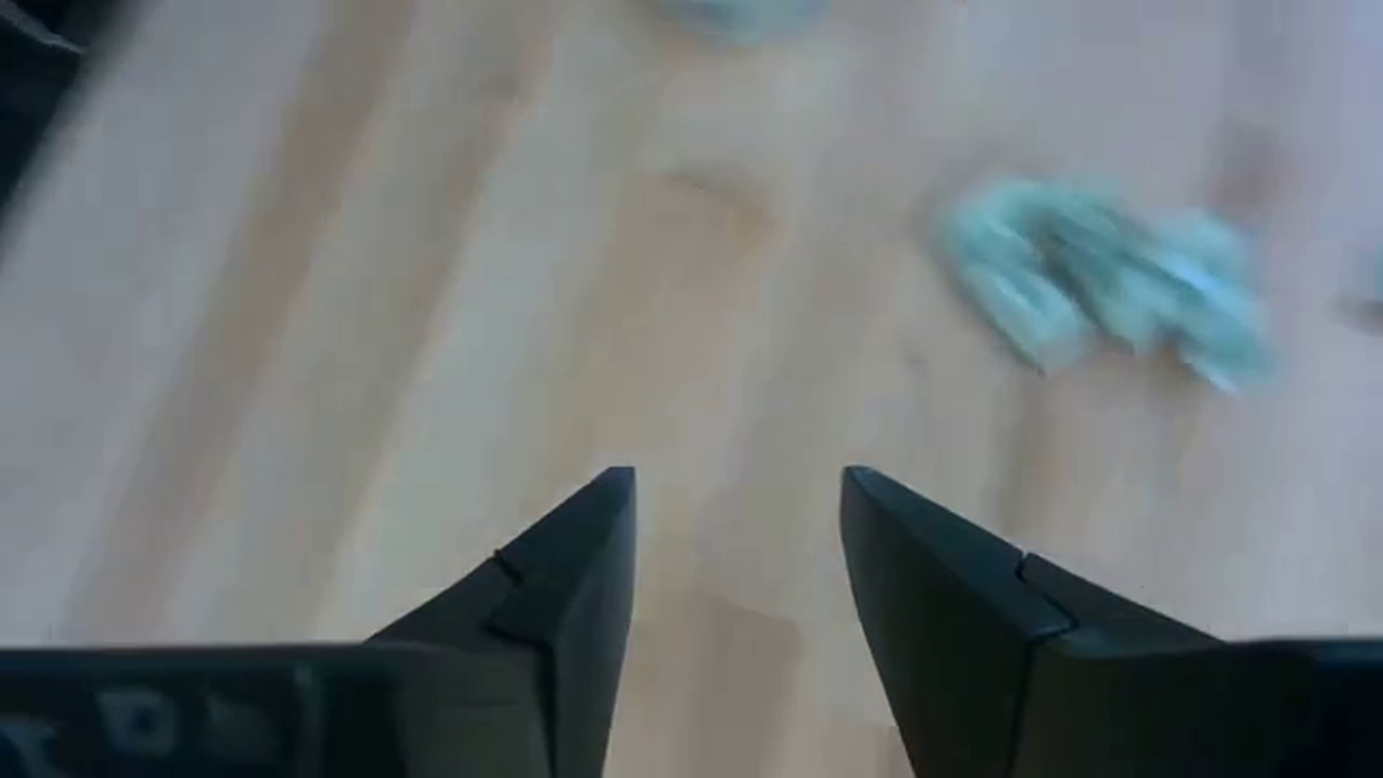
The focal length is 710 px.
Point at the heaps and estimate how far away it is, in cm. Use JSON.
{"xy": [1103, 273], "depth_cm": 21.6}
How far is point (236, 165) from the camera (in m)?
0.230
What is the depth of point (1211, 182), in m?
0.231
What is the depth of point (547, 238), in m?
0.226
